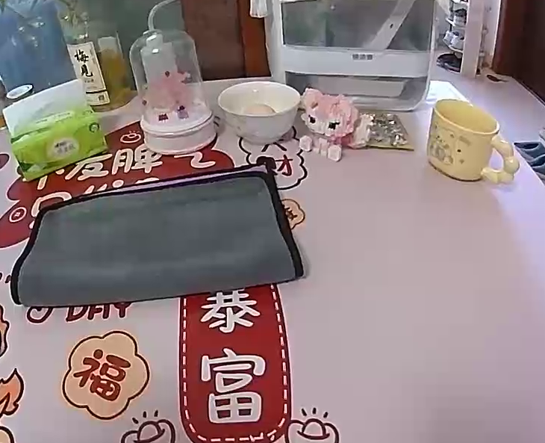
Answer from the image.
depth of the spot at (283, 177) (centimeters): 59.3
which nearer the spot at (386, 403) or the spot at (126, 99): spot at (386, 403)
camera depth of the spot at (382, 58) (centimeters): 66.5
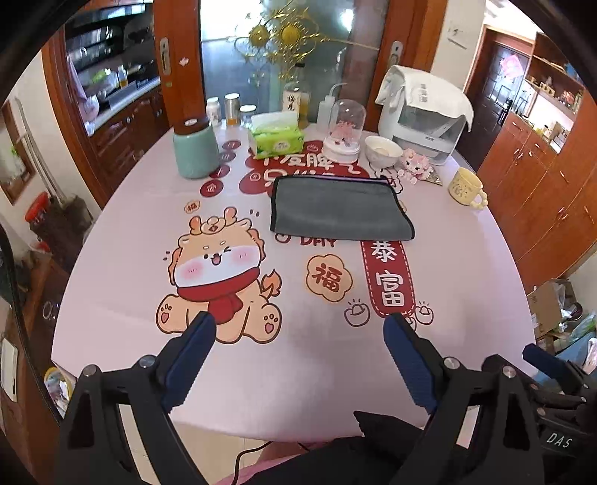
depth of the spot at (225, 89) (centimeters): 65.0
which nearer the spot at (262, 61) or the spot at (443, 385): spot at (443, 385)
camera depth of the spot at (214, 272) (centimeters): 37.9
